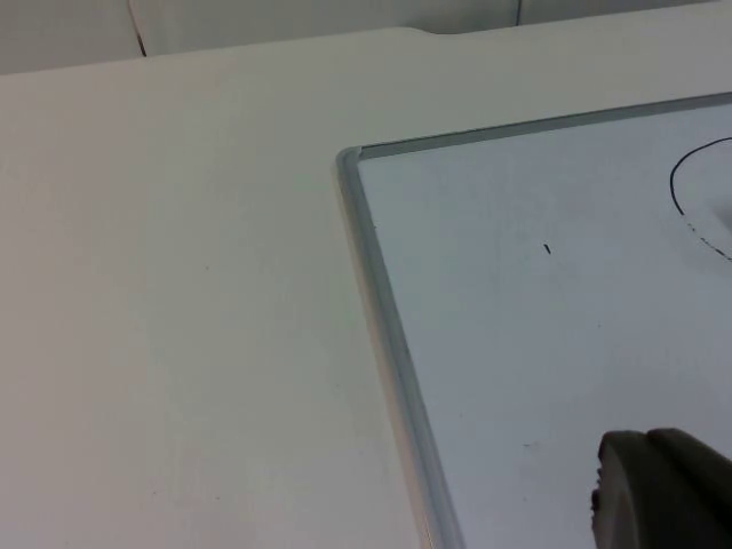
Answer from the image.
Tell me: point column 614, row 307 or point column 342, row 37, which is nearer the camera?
point column 614, row 307
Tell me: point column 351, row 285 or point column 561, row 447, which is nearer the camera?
point column 561, row 447
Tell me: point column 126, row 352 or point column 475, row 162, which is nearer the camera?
point column 126, row 352
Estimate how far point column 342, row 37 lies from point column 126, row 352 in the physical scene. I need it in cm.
42.1
